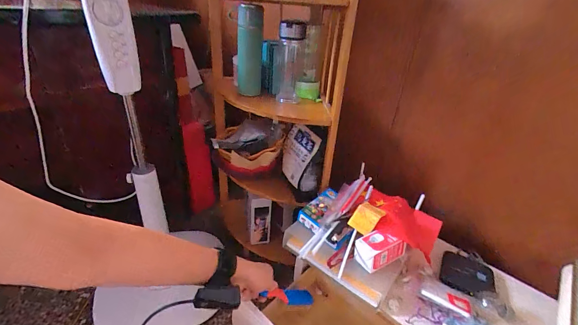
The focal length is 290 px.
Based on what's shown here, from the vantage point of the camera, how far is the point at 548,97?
727 mm

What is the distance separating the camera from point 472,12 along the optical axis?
0.589 m

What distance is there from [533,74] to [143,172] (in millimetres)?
988

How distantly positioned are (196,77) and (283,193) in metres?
0.671

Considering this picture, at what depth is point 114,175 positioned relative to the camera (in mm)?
814

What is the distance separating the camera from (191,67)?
45.93 inches

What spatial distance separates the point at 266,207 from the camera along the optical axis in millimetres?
962

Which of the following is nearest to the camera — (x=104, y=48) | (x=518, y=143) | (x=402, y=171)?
(x=104, y=48)

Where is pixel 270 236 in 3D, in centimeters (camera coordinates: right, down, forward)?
(-6.4, 25.9, 100.3)

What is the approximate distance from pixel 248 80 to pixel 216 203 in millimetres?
553

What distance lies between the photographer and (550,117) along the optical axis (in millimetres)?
759

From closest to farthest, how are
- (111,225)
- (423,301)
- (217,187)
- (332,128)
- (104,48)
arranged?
(111,225)
(104,48)
(423,301)
(332,128)
(217,187)

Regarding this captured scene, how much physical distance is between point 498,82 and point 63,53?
1109 mm

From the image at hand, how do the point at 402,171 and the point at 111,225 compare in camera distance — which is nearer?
the point at 111,225

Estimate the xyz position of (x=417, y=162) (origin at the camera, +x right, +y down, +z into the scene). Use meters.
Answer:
(0.445, 0.001, 0.996)

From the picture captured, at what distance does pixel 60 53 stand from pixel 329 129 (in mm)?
701

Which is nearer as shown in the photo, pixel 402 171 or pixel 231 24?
pixel 231 24

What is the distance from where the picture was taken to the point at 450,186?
3.168ft

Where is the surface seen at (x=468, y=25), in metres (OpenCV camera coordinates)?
(0.390, -0.297, 0.624)

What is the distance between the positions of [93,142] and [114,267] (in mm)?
557

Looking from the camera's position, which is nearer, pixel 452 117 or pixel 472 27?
pixel 472 27

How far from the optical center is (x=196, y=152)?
1.175m

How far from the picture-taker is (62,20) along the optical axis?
0.684m
